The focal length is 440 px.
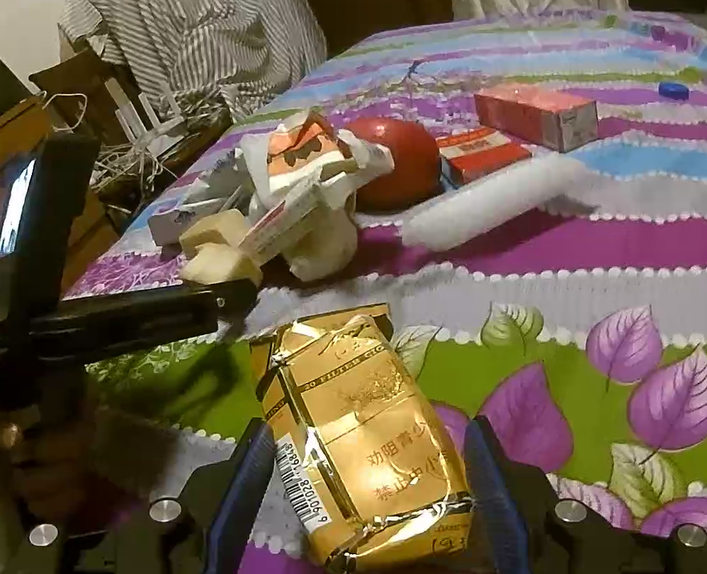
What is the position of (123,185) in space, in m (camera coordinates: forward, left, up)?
(1.096, 0.655, 0.299)

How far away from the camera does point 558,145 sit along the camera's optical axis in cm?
32.2

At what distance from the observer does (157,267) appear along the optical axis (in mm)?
356

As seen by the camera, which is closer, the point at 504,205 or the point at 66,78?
the point at 504,205

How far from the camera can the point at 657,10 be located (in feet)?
3.398

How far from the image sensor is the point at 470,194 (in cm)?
22.7

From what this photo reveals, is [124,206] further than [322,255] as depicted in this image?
Yes

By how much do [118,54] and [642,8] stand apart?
194.2 centimetres

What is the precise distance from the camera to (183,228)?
0.380m

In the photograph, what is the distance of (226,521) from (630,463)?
0.412 ft

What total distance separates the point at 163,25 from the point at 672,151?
158.8 centimetres

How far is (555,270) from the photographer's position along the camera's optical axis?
19.9 centimetres

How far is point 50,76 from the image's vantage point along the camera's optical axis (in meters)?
1.114

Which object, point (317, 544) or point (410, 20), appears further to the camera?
point (410, 20)

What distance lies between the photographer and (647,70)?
43.2 cm

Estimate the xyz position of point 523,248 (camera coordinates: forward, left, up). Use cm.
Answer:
(22.0, -9.1, 2.1)

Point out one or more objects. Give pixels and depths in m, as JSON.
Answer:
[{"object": "blue cap", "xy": [672, 91], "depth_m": 0.354}, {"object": "white foam roll", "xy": [482, 207], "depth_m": 0.223}, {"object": "gold foil pack", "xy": [369, 434], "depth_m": 0.118}]

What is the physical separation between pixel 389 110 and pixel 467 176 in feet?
0.883
